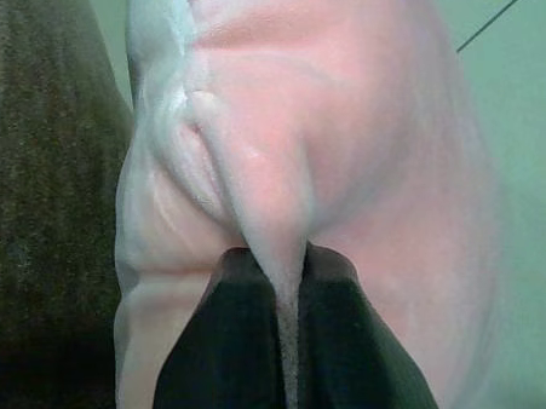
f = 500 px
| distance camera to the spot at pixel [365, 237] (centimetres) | 11.7 |
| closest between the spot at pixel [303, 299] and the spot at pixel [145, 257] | spot at pixel [303, 299] |
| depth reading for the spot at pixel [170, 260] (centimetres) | 9.5 |
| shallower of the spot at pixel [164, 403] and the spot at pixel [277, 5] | spot at pixel [164, 403] |
